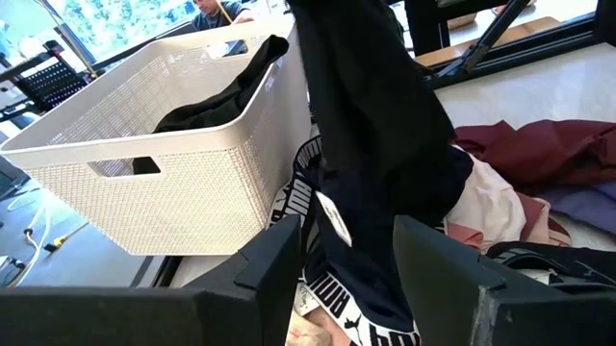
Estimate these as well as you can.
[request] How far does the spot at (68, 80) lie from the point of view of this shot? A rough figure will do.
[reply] 1.94 meters.
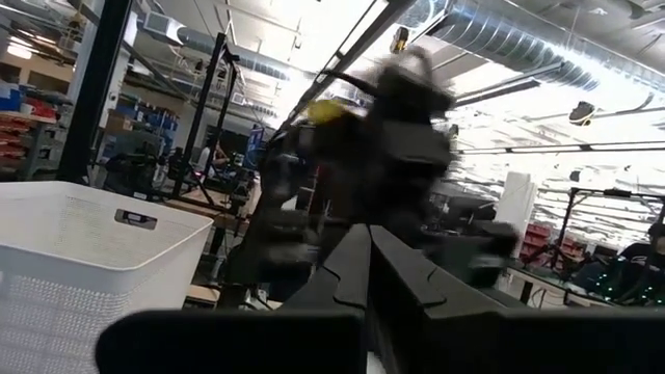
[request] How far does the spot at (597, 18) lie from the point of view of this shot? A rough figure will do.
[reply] 2.69 meters.
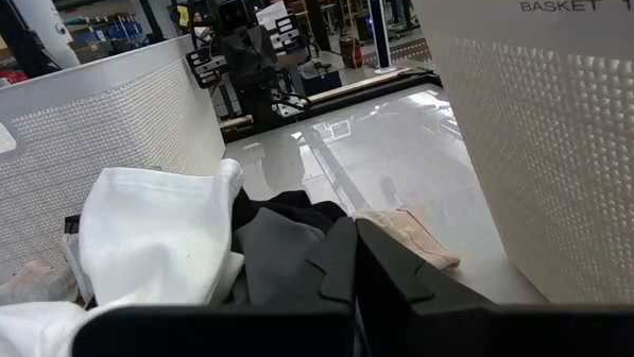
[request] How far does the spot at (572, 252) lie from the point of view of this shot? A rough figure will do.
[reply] 0.18 meters.
